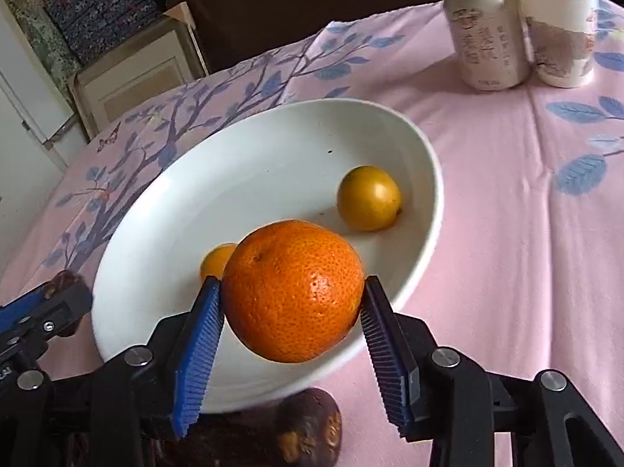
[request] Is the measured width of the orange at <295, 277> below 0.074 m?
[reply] Yes
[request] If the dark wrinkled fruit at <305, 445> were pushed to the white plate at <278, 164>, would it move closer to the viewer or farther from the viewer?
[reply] Farther
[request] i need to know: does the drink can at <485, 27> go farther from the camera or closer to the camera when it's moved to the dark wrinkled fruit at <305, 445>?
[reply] Closer
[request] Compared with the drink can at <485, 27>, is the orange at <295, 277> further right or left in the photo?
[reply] Left
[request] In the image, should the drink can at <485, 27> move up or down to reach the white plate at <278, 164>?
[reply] Down
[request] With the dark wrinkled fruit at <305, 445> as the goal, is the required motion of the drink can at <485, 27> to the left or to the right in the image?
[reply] Left
